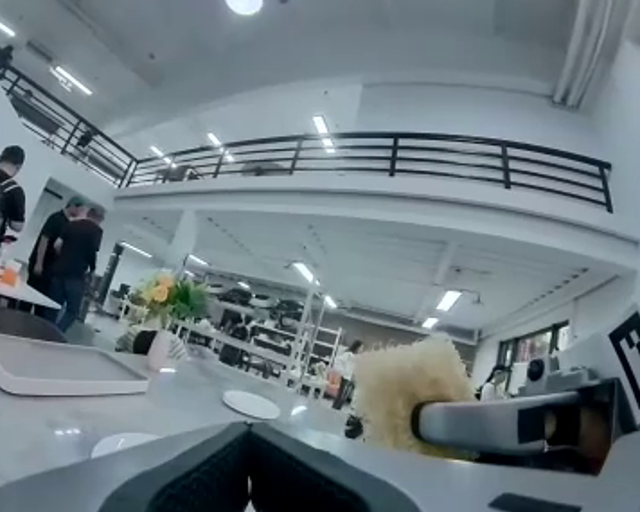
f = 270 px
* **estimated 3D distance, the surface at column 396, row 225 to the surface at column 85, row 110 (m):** 6.15
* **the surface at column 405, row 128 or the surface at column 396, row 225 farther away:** surface at column 405, row 128
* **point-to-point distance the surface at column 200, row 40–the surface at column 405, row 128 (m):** 3.57
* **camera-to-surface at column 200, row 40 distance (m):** 3.72
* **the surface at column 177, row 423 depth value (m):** 0.37
